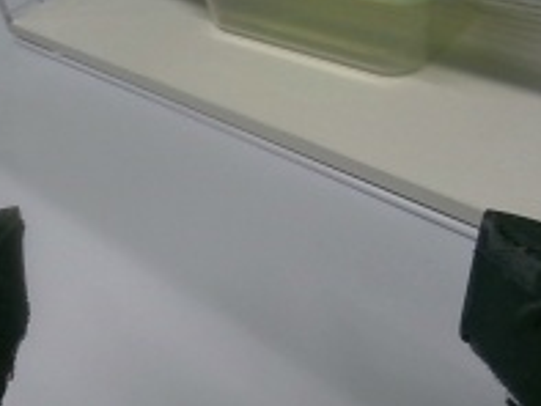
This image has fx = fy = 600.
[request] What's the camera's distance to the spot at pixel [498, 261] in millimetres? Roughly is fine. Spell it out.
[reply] Ninety millimetres
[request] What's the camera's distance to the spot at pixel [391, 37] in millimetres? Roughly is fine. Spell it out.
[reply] Two hundred seventy-nine millimetres
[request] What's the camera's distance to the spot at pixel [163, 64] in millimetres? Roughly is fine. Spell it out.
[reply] Three hundred twenty-four millimetres
